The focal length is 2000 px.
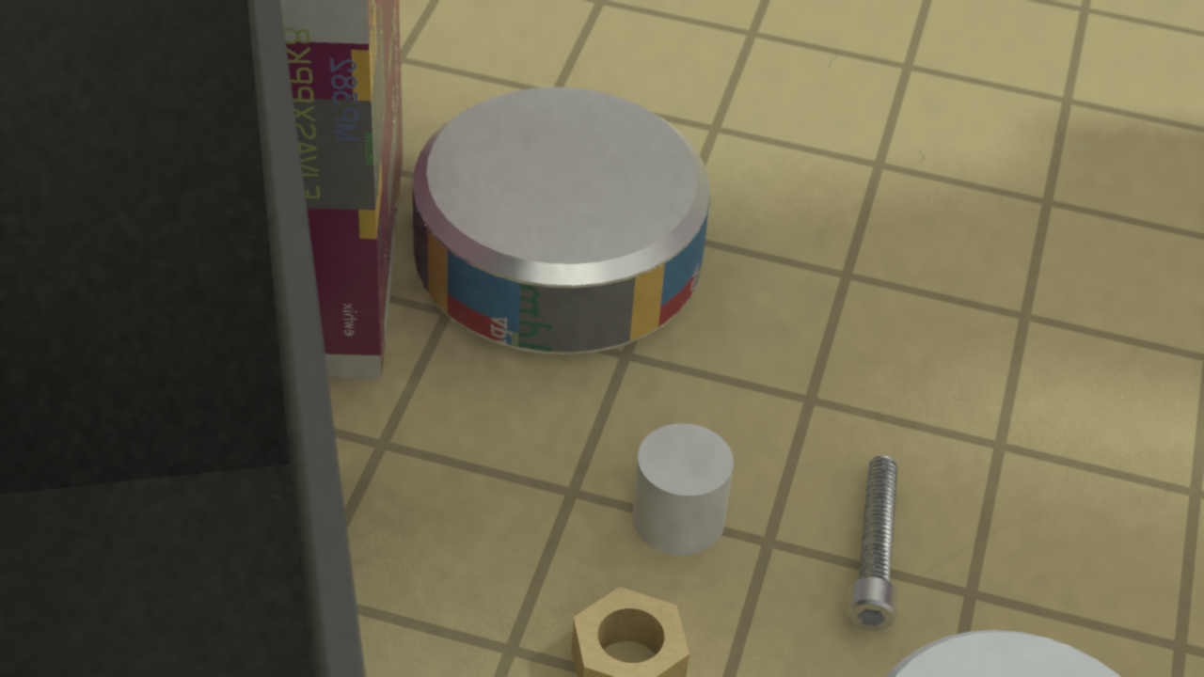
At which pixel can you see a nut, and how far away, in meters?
(632, 626), 0.494 meters

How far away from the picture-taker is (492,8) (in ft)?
2.23

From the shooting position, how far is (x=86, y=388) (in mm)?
496

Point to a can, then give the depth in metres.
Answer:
[560,220], 0.555 metres

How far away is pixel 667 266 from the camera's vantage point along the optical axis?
21.82 inches

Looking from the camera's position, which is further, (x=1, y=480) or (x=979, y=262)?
(x=979, y=262)

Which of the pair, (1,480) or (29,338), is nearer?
(29,338)

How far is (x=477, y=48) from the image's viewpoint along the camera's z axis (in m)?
0.67

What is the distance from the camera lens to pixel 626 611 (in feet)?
1.61

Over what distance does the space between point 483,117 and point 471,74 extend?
0.07m

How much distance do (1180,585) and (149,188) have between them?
0.28 metres

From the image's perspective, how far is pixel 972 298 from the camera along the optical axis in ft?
1.94

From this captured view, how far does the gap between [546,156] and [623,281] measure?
0.05 m

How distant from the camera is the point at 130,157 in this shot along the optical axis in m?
0.45

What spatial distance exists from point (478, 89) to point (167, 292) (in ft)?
0.64

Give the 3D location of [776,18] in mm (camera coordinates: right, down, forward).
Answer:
(60, -110, 685)

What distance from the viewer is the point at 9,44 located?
1.379 ft

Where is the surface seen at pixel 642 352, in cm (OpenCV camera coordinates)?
(1.2, 0.4, 57.0)

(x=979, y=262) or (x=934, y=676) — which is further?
(x=979, y=262)
